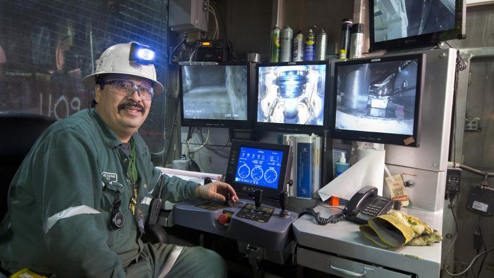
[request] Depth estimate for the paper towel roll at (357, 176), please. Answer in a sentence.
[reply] Relative to the camera, the paper towel roll at (357, 176) sits at a depth of 159.6 cm.
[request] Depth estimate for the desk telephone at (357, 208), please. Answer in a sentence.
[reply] Relative to the camera, the desk telephone at (357, 208) sits at a depth of 141.7 cm.
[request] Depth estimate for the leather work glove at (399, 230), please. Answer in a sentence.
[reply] Relative to the camera, the leather work glove at (399, 230) sits at a depth of 122.2 cm.
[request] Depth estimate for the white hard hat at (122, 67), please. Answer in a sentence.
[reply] Relative to the camera, the white hard hat at (122, 67) sits at a depth of 137.3 cm.
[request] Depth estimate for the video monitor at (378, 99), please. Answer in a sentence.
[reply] Relative to the camera, the video monitor at (378, 99) sits at a depth of 158.6 cm.
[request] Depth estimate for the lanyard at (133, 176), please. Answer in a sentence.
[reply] Relative to the camera, the lanyard at (133, 176) sits at a depth of 146.1 cm.
